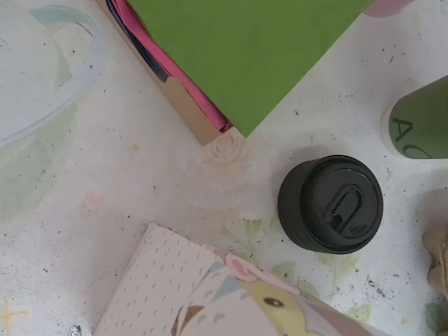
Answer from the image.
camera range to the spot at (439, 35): 0.469 meters
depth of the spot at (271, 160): 0.381 meters
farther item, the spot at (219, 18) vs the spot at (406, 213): the spot at (406, 213)
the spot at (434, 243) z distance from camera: 0.420 meters
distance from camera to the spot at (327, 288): 0.390 meters
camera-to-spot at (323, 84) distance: 0.410 meters
